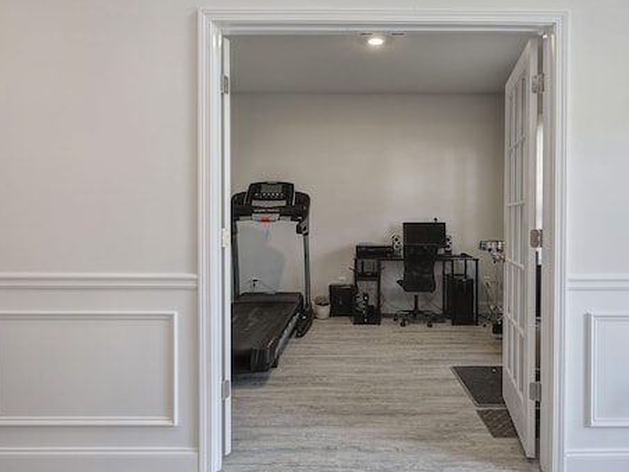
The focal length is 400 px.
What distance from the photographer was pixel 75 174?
2.04 metres

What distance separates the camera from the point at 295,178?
17.6ft

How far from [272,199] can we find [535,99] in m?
3.28

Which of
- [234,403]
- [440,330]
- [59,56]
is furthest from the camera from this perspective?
[440,330]

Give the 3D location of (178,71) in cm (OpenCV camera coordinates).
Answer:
(-62, -77, 196)

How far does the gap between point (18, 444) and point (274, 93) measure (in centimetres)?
439

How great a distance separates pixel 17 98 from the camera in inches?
80.8

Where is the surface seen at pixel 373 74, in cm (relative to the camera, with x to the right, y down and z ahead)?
(68, -181, 440)

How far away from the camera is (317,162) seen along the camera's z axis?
531 cm

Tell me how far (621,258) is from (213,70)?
2.11m

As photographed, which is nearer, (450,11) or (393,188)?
(450,11)

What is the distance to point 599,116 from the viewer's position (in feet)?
5.63

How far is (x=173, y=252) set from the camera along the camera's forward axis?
2.00 metres

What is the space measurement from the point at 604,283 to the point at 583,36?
1.15 metres

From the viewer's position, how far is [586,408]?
1779mm

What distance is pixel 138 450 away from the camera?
6.70ft

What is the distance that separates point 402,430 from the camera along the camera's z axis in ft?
7.66

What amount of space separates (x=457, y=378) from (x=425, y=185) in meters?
2.72

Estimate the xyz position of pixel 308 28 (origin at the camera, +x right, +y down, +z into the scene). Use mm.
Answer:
(-22, -988, 1905)

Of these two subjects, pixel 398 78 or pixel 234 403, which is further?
pixel 398 78

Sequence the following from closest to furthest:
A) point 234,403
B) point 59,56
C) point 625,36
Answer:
point 625,36 < point 59,56 < point 234,403

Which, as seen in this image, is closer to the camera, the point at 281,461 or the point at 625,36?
the point at 625,36

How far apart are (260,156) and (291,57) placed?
5.41ft
